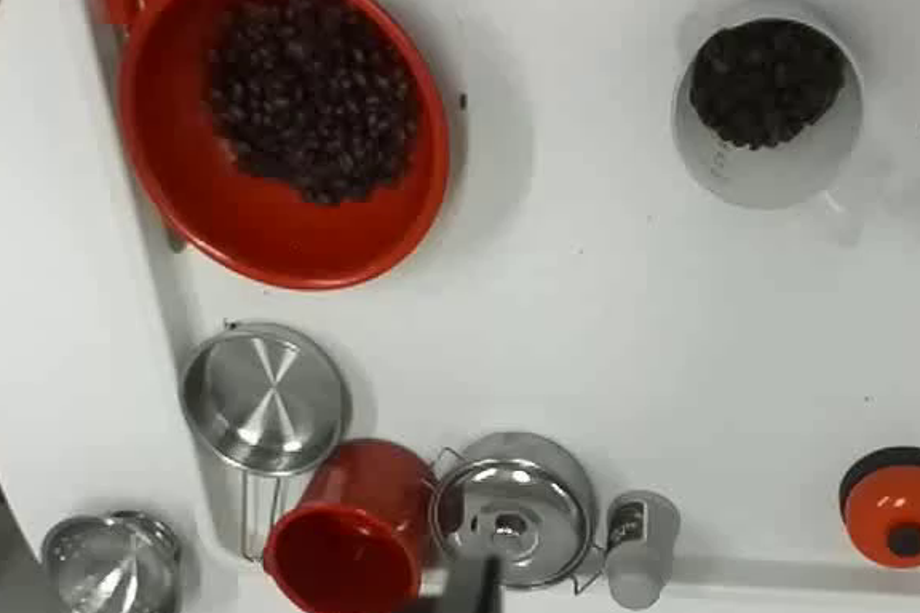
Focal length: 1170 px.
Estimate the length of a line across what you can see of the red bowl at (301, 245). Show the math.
Real span ≈ 16.9 cm
Opposite edges: (132, 35), (437, 209)
Span in the image = sqrt((437 - 132)^2 + (209 - 35)^2) = 351 px
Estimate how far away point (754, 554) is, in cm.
73.7
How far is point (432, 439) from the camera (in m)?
0.729
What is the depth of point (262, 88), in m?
0.622
